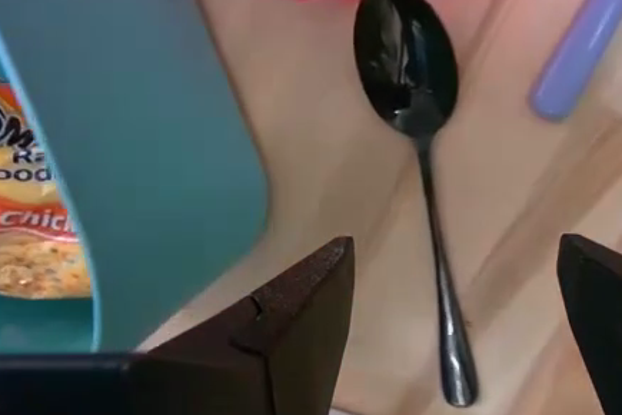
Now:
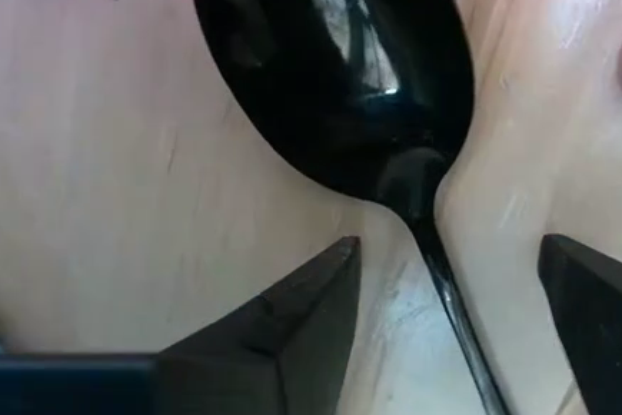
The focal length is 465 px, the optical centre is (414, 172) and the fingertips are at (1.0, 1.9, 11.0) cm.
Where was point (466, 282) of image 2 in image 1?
[440, 200]
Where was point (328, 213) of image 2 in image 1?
[380, 144]
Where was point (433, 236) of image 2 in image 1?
[427, 166]
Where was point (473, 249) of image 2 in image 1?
[445, 175]
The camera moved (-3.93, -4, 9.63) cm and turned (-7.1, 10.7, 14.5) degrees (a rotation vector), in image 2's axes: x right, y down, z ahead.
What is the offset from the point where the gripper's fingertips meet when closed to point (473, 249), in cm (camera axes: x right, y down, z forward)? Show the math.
Match in image 1: (445, 175)
Lens distortion: small
Corrected for the turn = (445, 175) rotated by (7.1, -10.7, -14.5) degrees = (351, 121)
Shift in y = 121 - 249 = -128 px
Pixels from centre = 121 - 172 = -51 px
Depth = (focal length * move down - pixels from centre * move ahead) / shift = (465 * (-4) - (-51) * 9.63) / (-128) = (-1860 - (-491.13)) / (-128) = -1368.87 / (-128) = 10.7 cm
Right of the camera = (x - centre x) * depth / focal length = (473 - 414) * 10.7 / 465 = 1.4 cm
Down from the camera = (y - centre y) * depth / focal length = (249 - 172) * 10.7 / 465 = 1.8 cm
Offset = (right, down, depth) - fingertips = (1.4, 1.8, 10.7) - (1.0, 1.9, 11.0) = (0.4, -0.1, -0.3) cm
Between the fingers? yes
